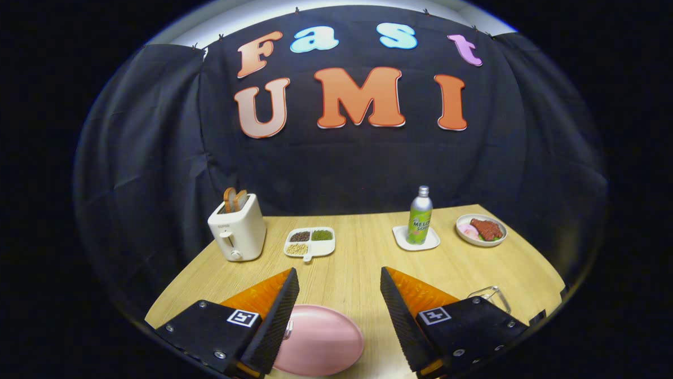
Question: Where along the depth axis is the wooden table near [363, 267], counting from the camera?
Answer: Depth: 16.9in.

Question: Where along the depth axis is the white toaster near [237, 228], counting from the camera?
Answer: Depth: 16.5in.

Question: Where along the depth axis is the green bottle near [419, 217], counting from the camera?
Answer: Depth: 17.8in.

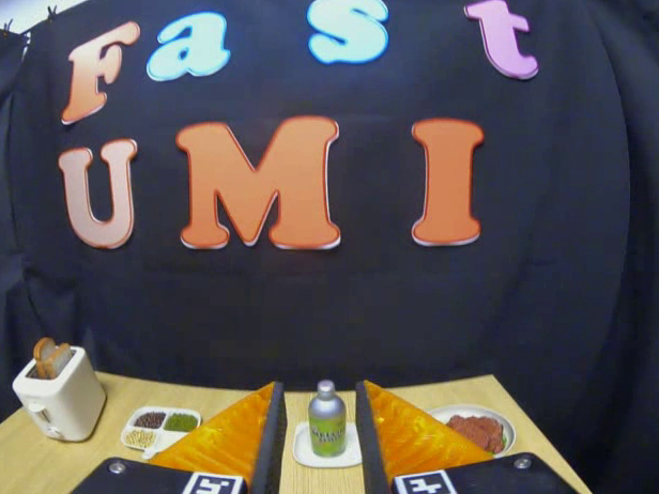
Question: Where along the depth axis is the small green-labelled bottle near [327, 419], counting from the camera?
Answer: Depth: 18.5in.

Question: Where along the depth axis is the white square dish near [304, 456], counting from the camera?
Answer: Depth: 19.9in.

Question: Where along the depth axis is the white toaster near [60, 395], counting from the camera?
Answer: Depth: 16.8in.

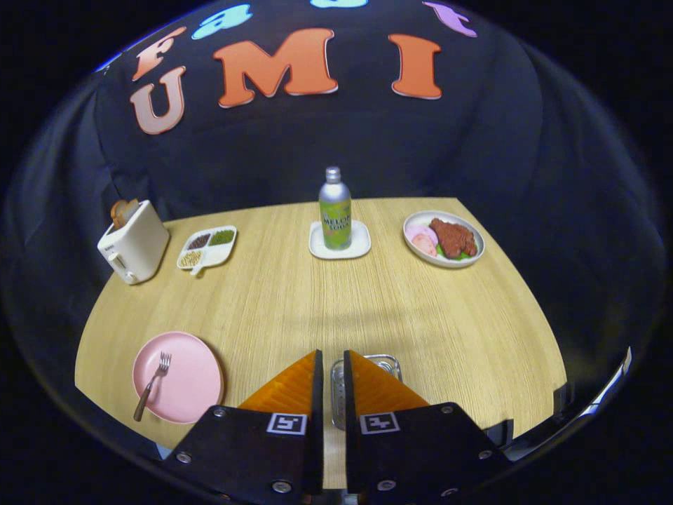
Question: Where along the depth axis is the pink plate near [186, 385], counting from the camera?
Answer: Depth: 9.7in.

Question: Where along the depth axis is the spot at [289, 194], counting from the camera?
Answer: Depth: 29.1in.

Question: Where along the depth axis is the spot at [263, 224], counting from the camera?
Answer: Depth: 24.0in.

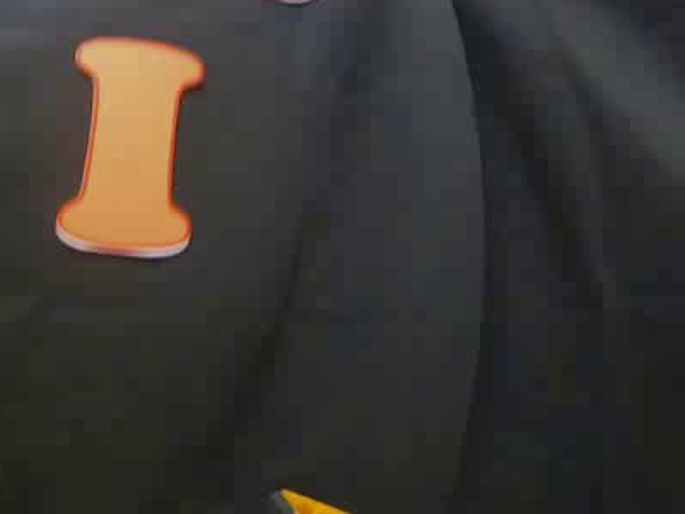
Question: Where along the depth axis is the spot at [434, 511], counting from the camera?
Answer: Depth: 26.6in.

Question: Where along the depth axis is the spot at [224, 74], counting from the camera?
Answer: Depth: 26.5in.

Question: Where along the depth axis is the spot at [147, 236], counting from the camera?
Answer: Depth: 23.6in.

